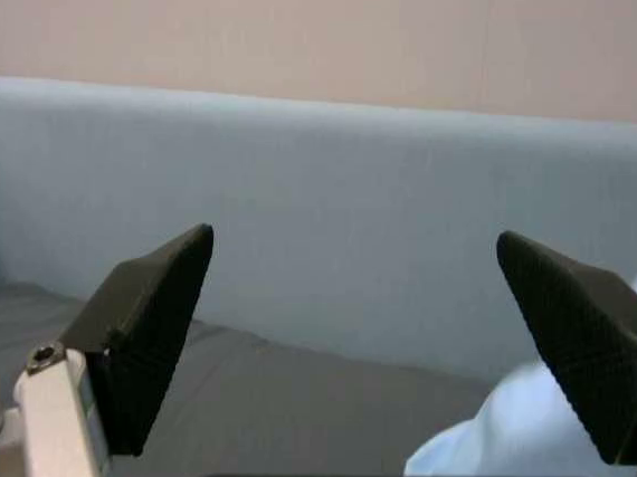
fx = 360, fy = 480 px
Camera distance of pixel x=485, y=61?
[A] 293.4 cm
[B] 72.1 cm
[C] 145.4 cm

B

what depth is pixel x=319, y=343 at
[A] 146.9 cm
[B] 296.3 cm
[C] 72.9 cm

C

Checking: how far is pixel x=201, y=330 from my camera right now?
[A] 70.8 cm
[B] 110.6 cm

A

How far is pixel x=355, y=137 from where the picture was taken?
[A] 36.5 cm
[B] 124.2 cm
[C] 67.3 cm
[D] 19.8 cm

C

